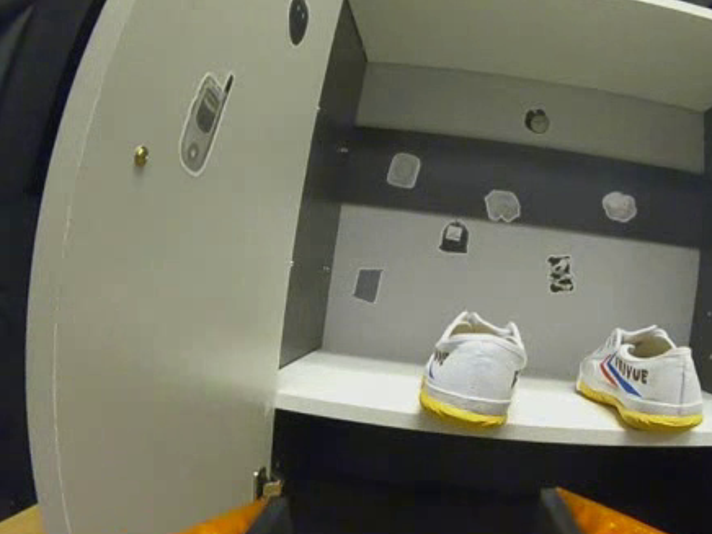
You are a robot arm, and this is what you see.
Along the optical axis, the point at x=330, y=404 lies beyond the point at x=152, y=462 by 7.4in.
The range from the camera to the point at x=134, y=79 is 6.9in.
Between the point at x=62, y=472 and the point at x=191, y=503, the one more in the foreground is the point at x=62, y=472.
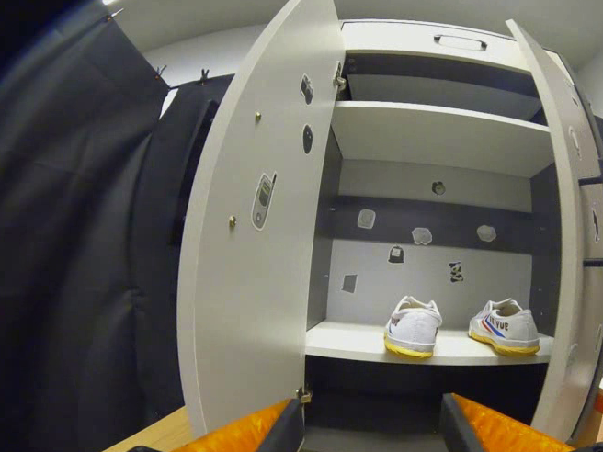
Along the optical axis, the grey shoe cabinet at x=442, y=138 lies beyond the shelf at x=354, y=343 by 5.2in.
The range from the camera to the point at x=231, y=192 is 8.2in.
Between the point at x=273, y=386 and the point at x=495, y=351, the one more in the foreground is the point at x=273, y=386.
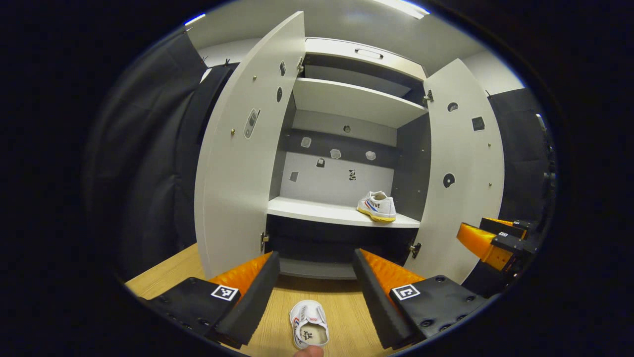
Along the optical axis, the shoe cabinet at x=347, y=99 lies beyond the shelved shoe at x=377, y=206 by 3.6in.
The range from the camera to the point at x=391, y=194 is 26.2in.
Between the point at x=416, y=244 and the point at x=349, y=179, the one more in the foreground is the point at x=416, y=244.
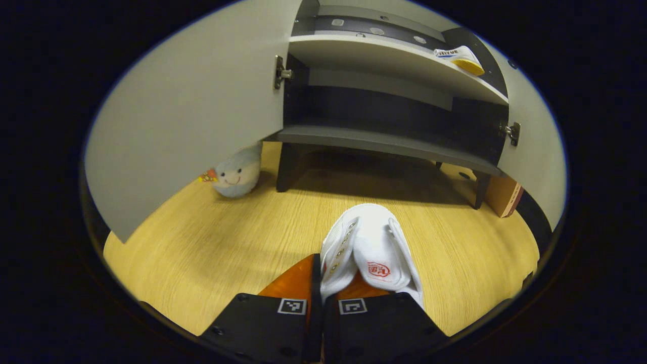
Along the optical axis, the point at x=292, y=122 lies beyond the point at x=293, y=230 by 3.1in.
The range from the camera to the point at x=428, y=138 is 11.0in.
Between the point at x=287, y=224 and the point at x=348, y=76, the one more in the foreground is the point at x=287, y=224.
